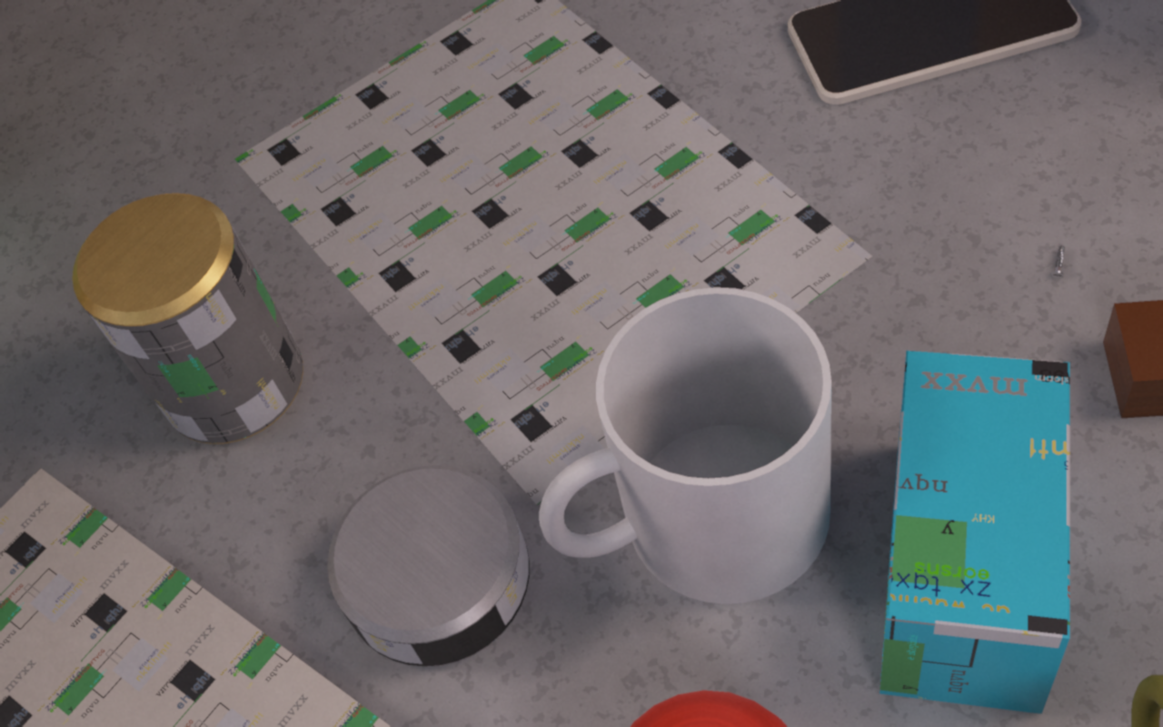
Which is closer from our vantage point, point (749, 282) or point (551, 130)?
point (749, 282)

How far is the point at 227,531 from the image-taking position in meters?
0.66

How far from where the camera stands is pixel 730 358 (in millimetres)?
605

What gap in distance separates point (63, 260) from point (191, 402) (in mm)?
177

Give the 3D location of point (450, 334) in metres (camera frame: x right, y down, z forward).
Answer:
(-0.066, -0.014, 0.709)

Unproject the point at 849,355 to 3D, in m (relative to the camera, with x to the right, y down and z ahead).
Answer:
(0.128, -0.004, 0.668)

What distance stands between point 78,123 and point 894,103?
476 millimetres

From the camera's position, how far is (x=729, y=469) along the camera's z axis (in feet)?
2.10

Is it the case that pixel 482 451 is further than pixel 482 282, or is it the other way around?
pixel 482 282

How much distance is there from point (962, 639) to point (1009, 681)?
41 mm

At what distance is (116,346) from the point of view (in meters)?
0.63

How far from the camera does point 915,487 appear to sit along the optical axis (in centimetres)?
53.7

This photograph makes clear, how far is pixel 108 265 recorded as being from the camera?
619mm

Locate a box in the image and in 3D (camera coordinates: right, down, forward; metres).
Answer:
[979, 532], at (0.149, 0.063, 0.523)

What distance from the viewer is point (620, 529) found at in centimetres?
60.1

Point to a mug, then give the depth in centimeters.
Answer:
(710, 421), 64.9 centimeters

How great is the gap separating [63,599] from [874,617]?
0.36 m

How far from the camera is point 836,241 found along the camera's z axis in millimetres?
706

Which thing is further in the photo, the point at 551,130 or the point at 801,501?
the point at 551,130
